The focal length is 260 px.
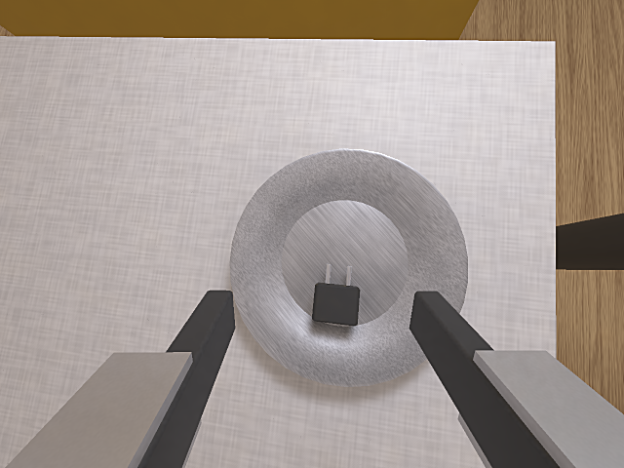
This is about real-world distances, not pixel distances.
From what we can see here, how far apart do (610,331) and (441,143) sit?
110.5 centimetres

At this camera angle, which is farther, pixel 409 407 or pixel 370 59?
pixel 370 59

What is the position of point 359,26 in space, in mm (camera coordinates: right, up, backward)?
(102, 445, -563)

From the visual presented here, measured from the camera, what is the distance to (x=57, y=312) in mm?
286

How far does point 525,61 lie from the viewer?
0.269 metres

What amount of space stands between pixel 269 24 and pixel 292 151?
0.486 metres

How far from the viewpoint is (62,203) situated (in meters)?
0.303

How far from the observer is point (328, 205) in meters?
0.266

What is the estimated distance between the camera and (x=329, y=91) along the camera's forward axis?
287 mm

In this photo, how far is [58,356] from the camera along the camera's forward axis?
279mm

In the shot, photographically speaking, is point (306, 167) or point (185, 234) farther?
point (185, 234)

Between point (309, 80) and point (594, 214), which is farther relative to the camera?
point (594, 214)

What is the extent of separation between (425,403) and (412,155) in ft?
0.774

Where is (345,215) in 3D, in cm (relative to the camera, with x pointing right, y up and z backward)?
(3.4, 1.8, -26.3)

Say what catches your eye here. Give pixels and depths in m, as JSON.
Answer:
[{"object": "plug", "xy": [336, 301], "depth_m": 0.230}, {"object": "plate", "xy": [342, 230], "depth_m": 0.262}]

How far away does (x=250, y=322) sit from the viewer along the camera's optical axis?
0.242m

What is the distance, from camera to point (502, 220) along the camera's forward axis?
251 millimetres

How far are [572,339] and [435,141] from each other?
104.1 cm
